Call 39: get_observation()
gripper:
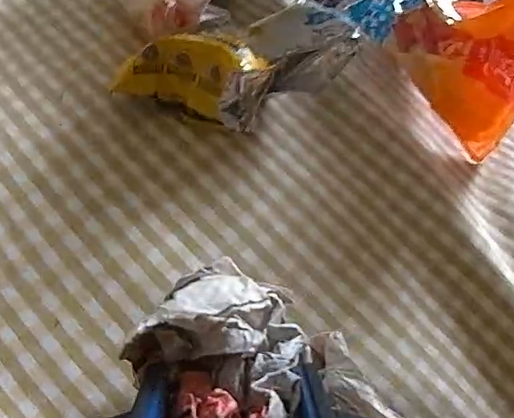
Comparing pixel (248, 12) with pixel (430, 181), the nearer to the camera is pixel (430, 181).
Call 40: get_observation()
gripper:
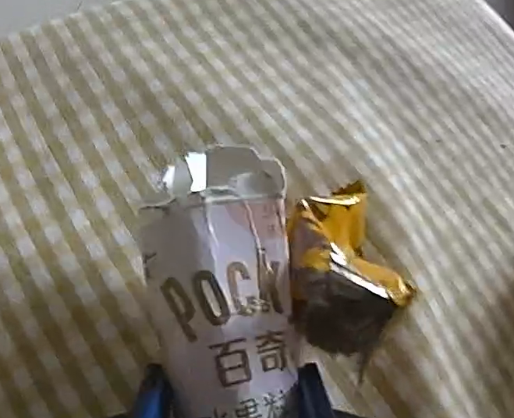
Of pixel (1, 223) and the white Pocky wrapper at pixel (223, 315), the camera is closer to the white Pocky wrapper at pixel (223, 315).
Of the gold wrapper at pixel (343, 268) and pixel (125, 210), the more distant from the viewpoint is pixel (125, 210).
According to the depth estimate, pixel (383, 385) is 15.0 centimeters from the camera.
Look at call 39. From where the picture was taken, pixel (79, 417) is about 14.0 centimeters away.
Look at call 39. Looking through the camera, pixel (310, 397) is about 10.1 centimeters away.
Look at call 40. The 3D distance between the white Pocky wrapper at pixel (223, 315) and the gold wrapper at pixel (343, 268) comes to 3.1 centimeters.
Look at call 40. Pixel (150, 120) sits 17.9 centimeters from the camera.
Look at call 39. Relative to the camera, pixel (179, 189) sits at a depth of 19.9 centimeters.
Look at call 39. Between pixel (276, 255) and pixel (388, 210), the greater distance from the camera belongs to pixel (388, 210).
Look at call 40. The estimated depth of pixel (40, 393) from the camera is 12.4 centimeters.
